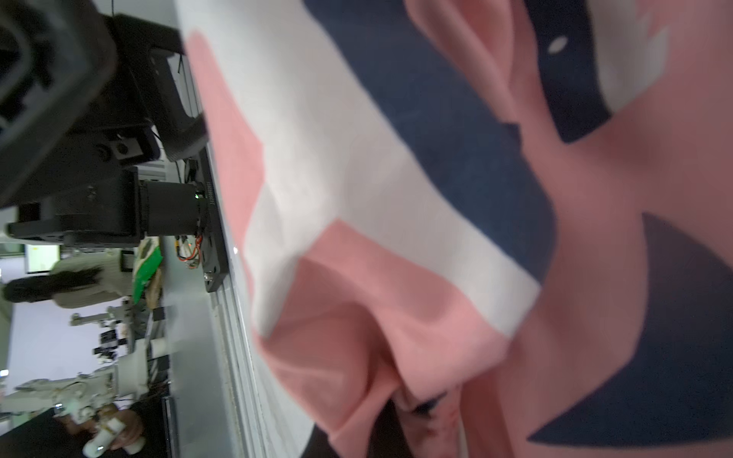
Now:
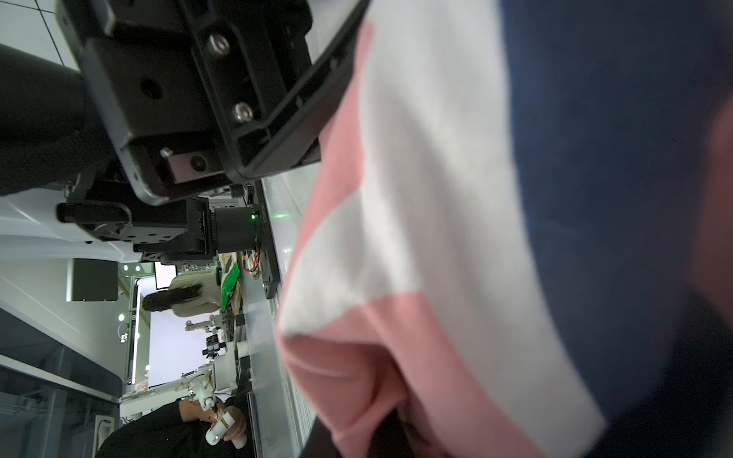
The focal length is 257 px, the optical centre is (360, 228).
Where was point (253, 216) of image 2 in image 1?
[197, 196]
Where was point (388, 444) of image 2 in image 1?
on the gripper
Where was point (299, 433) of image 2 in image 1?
[242, 443]
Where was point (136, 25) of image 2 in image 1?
out of view
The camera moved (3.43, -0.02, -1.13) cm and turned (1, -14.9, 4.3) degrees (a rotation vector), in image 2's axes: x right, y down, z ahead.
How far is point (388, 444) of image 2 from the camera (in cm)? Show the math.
Match in image 1: it moves with the camera, so can't triangulate
Depth by eye ≈ 6.1 cm
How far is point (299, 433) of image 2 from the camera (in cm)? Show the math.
Match in image 1: (242, 443)
Lens distortion: small, but non-square pixels can throw off triangulation
Depth by eye ≈ 28.2 cm
